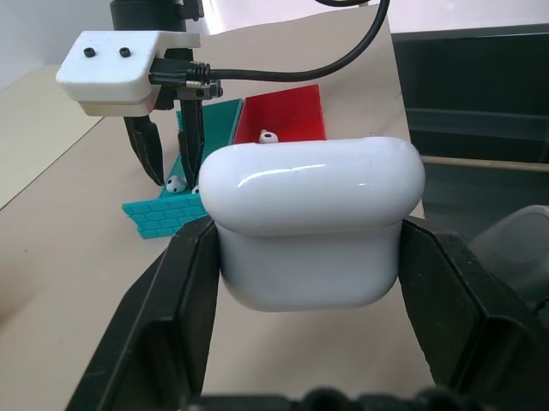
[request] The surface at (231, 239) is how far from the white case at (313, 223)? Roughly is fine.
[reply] 2 centimeters
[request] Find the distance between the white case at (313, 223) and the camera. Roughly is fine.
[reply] 8 centimeters
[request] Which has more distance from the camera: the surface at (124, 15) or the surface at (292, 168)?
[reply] the surface at (124, 15)
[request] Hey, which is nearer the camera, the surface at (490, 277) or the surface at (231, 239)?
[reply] the surface at (490, 277)
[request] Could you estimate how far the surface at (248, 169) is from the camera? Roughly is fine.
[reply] 7 centimeters
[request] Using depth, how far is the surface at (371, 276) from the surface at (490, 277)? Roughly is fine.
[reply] 3 centimeters
